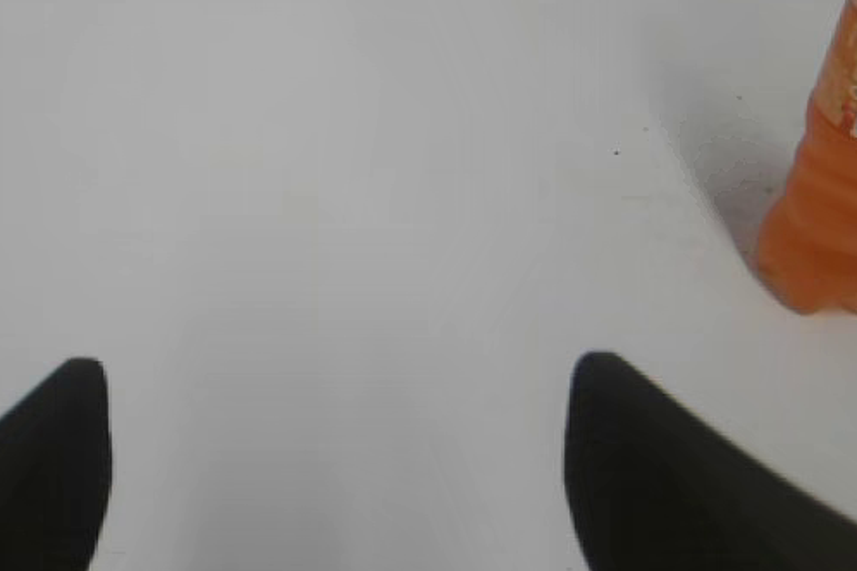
<question>Lateral shift needed to align the end effector with the bottle? Answer in centimeters. Reply in plain English.</question>
<answer>Probably 20.8 centimetres to the right.</answer>
<question>What's the depth to the bottle? Answer in centimeters. Reply in plain English.</question>
<answer>Its depth is about 36.7 centimetres.</answer>
